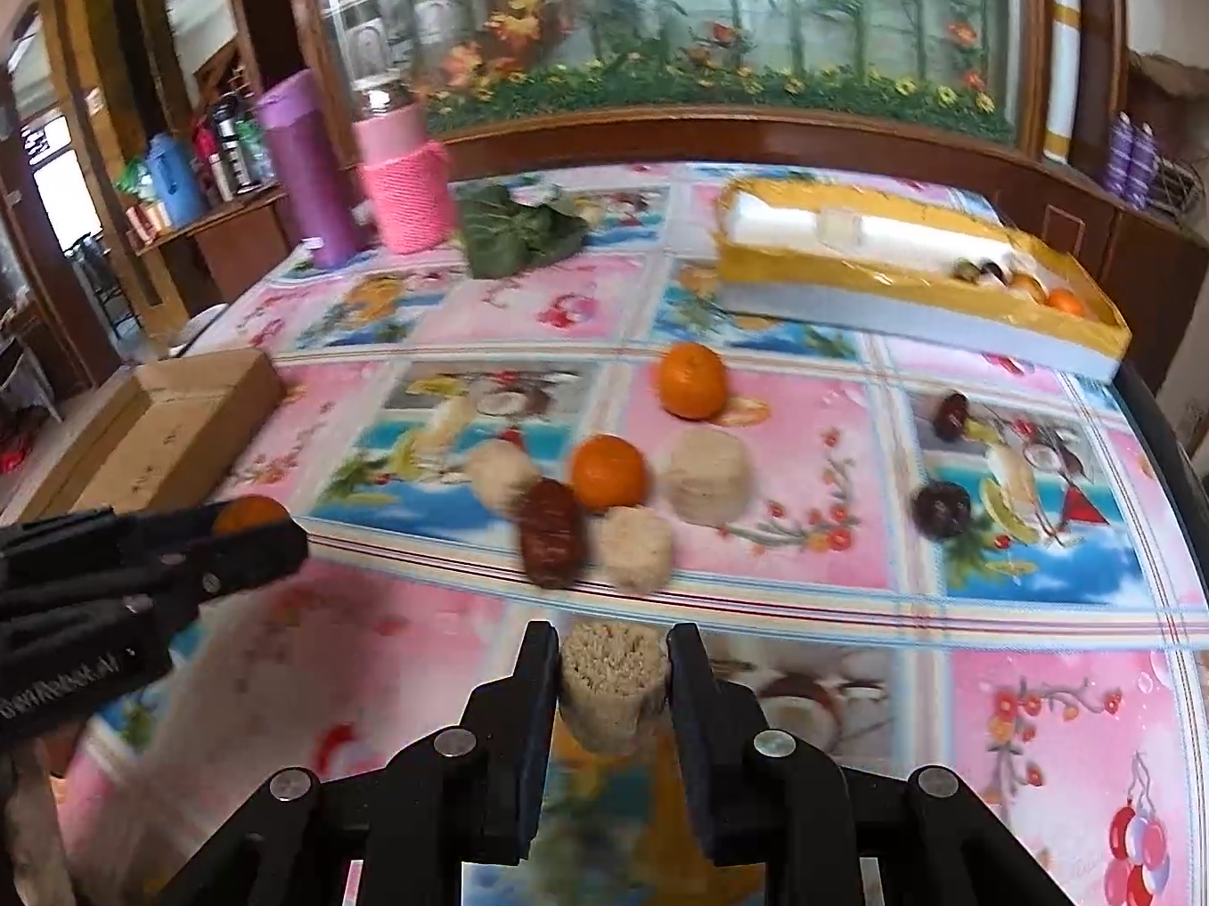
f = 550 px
Pulled directly away from the camera, would the beige puffed cake lead the way ahead of the smooth orange at (x=607, y=471)?
1: yes
2: no
2
If the camera moved only as far as the smooth orange at (x=607, y=471) is away, would it still fall short of the beige puffed cake?
1: yes
2: no
2
With y measured upward from the image's bottom edge, which of the beige puffed cake or the smooth orange at (x=607, y=471) comes first when sorting by y ascending?
1: the beige puffed cake
2: the smooth orange
1
